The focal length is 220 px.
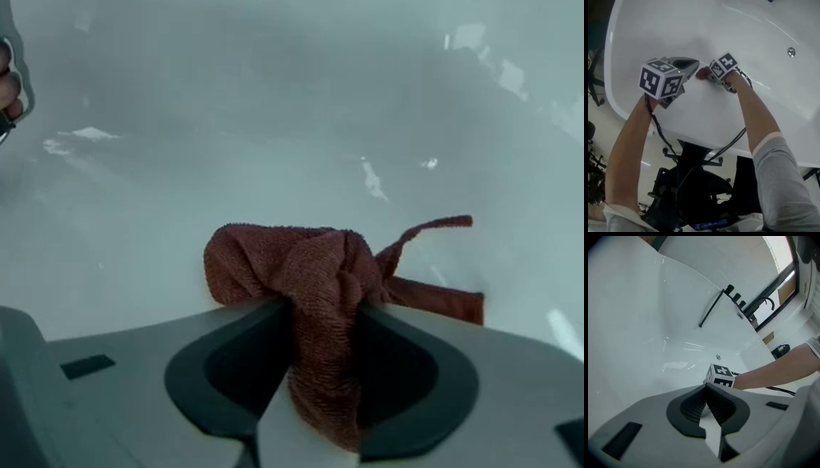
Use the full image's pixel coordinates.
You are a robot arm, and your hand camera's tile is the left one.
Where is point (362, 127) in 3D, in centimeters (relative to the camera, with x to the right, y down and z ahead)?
(5.5, -8.5, 15.4)

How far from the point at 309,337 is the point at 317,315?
0.045 ft

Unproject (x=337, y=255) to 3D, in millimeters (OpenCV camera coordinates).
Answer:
(21, 11, 101)

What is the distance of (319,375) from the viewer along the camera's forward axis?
10.0cm

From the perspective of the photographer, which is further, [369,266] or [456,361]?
[369,266]

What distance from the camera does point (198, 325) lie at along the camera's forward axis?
0.253 feet

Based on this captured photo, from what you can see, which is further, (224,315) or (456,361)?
(224,315)

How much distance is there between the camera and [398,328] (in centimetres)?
7.2

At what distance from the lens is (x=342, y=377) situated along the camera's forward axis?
3.88 inches

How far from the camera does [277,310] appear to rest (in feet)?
0.313

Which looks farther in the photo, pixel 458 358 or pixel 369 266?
pixel 369 266

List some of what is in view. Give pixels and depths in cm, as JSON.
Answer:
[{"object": "bunched reddish-brown cloth", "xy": [315, 285], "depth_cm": 9.7}]

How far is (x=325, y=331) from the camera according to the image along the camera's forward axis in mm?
95

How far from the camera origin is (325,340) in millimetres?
96

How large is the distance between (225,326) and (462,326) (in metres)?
0.085

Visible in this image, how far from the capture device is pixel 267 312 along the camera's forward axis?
9.2 centimetres

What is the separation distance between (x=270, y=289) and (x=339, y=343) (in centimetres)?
4.1

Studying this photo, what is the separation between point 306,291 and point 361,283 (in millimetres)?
27
